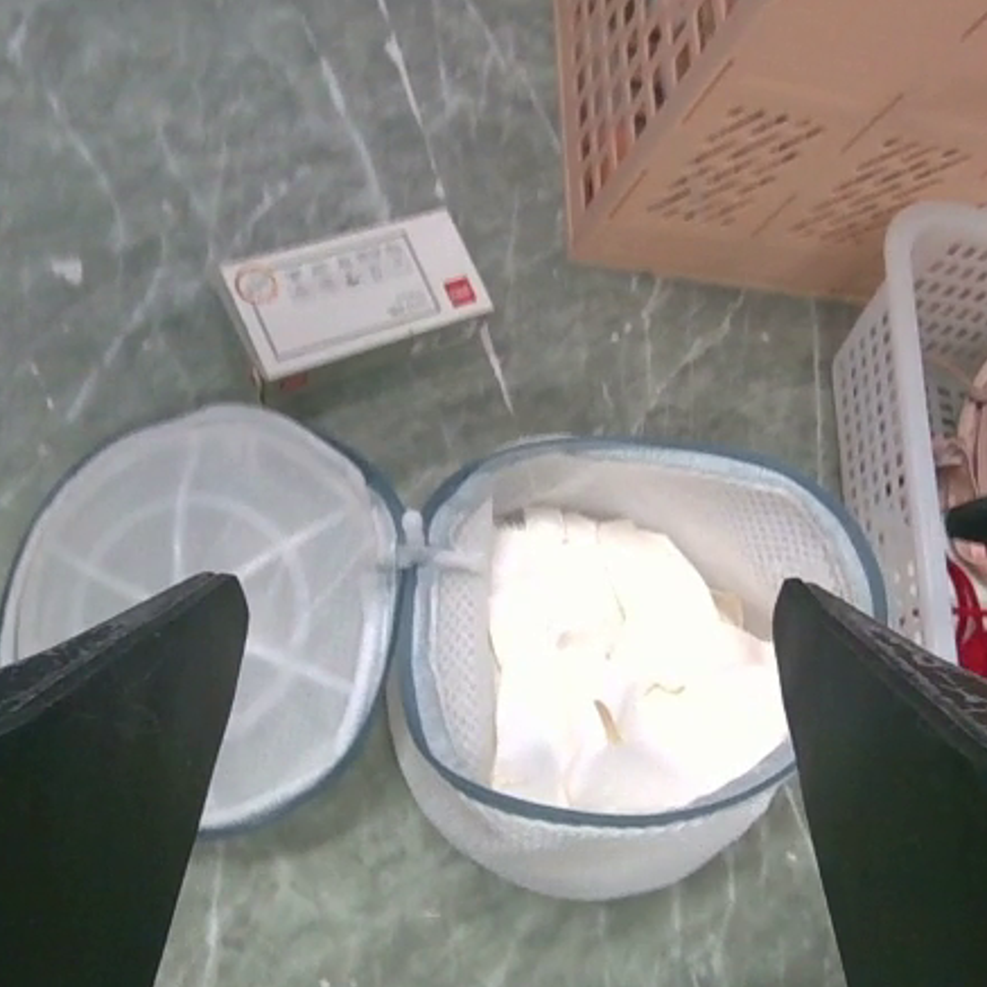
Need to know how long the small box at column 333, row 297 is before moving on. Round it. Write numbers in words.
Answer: eleven centimetres
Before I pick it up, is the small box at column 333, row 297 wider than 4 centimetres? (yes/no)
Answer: yes
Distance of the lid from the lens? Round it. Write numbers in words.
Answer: thirty-seven centimetres
